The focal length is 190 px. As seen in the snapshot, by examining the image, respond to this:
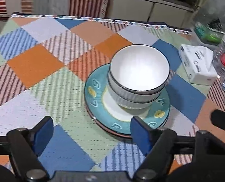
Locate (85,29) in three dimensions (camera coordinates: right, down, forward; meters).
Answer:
(-0.090, -0.212, 0.619)

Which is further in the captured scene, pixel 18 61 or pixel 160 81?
pixel 18 61

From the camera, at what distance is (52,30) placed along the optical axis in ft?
1.903

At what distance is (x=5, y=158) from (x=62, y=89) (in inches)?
8.52

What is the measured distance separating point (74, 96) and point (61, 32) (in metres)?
0.263

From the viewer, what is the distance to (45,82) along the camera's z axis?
0.444 meters

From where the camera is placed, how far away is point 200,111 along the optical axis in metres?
0.488

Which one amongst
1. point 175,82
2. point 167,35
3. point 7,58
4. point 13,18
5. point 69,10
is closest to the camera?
point 7,58

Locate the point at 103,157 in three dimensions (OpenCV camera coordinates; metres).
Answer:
(-0.015, 0.134, 0.361)

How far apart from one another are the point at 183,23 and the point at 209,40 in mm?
1036

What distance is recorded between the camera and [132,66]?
1.170 ft

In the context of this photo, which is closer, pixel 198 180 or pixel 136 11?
pixel 198 180

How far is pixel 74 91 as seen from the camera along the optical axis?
0.446 metres

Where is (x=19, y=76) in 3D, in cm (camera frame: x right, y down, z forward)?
(-23.5, -3.5, 43.6)

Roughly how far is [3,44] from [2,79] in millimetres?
150

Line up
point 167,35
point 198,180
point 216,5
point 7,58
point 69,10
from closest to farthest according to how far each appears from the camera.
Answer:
point 198,180
point 7,58
point 167,35
point 216,5
point 69,10

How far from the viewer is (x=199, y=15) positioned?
3.857ft

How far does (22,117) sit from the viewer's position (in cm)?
37.2

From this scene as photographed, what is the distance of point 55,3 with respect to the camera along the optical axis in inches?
49.41

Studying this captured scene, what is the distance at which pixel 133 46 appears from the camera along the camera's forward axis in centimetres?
37.1

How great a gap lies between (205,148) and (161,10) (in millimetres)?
1542

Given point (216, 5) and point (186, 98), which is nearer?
point (186, 98)

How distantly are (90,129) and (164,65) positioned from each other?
0.655 feet
